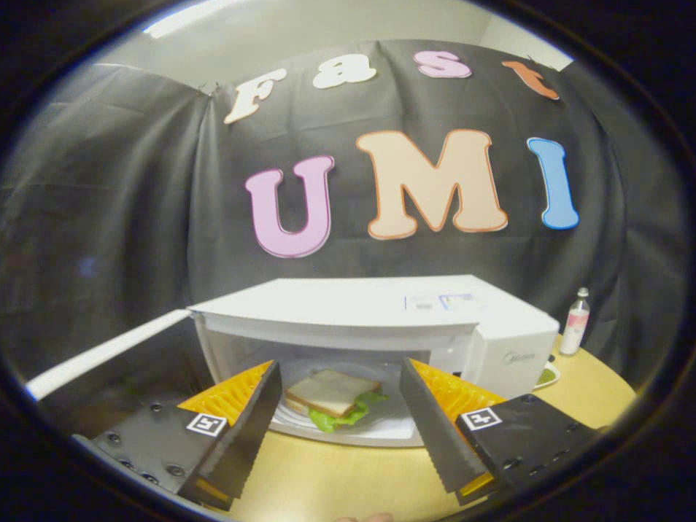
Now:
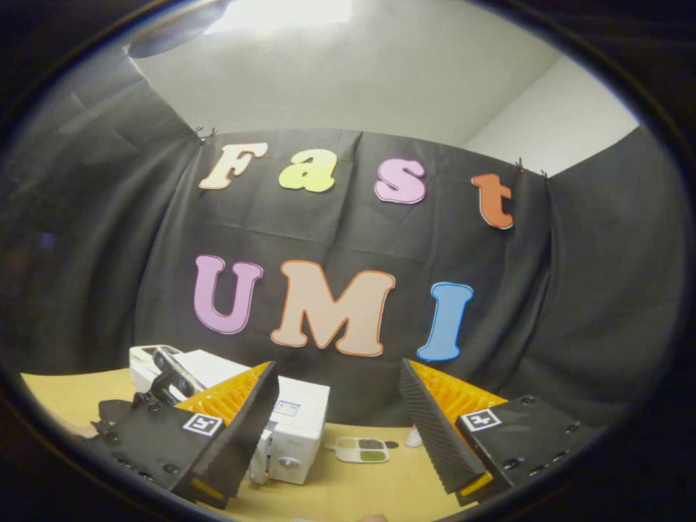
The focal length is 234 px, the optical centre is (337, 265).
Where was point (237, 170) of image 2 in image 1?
[262, 95]
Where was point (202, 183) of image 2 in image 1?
[227, 119]
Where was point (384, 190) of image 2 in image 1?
[431, 70]
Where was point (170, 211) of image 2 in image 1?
[200, 157]
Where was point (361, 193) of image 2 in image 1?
[409, 75]
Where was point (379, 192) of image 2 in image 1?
[426, 72]
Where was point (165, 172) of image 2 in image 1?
[181, 126]
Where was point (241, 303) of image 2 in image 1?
[316, 208]
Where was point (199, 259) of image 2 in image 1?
[249, 182]
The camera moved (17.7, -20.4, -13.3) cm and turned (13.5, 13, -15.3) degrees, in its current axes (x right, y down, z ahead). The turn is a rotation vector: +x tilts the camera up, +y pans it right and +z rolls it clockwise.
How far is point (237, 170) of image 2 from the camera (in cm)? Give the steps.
Match in image 1: (262, 95)
Lens distortion: too large to triangulate
Estimated depth ≈ 89.0 cm
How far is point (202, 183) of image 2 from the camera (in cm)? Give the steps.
Match in image 1: (227, 119)
Lens distortion: too large to triangulate
Estimated depth ≈ 88.9 cm
